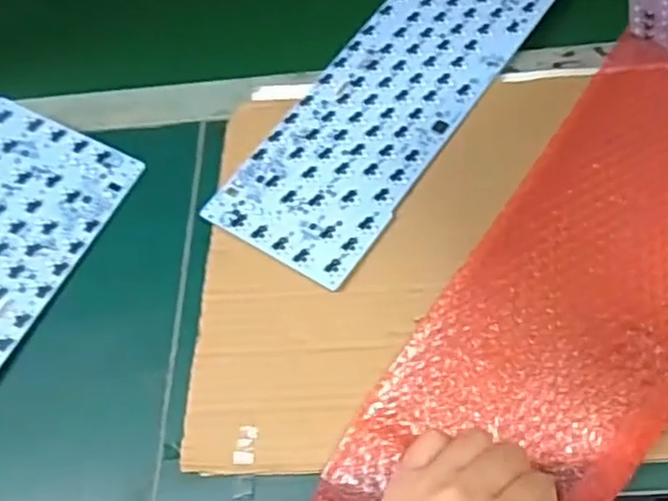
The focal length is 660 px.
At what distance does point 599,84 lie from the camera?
18.31 inches

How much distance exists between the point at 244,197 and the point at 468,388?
0.709 ft

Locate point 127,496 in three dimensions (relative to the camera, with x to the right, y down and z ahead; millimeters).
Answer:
(-123, 153, 420)

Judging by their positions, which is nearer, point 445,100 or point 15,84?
point 445,100

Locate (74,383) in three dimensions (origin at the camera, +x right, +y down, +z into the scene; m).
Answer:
(-0.165, 0.091, 0.468)

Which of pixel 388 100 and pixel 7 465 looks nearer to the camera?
pixel 7 465

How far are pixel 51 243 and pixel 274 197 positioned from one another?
164 millimetres

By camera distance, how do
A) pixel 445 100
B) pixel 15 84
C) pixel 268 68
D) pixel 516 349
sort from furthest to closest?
1. pixel 268 68
2. pixel 15 84
3. pixel 445 100
4. pixel 516 349

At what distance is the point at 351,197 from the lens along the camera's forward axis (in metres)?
0.47

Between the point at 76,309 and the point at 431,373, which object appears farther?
the point at 76,309

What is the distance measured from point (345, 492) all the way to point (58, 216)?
304 millimetres

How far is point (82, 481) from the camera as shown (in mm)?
435

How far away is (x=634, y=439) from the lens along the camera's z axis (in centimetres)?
34.1

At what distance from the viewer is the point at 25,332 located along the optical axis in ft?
1.63

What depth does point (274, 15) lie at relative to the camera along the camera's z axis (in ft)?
3.03

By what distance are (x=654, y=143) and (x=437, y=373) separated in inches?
8.75

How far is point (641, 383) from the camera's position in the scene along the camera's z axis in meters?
0.36

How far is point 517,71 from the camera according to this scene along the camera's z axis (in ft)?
1.67

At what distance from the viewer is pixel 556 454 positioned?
351 millimetres

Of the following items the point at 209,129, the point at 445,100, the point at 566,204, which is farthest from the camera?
the point at 209,129

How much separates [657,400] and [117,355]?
0.35 meters

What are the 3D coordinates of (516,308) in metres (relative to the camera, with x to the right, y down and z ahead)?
(0.115, 0.036, 0.398)

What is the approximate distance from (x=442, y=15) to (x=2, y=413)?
0.43 m
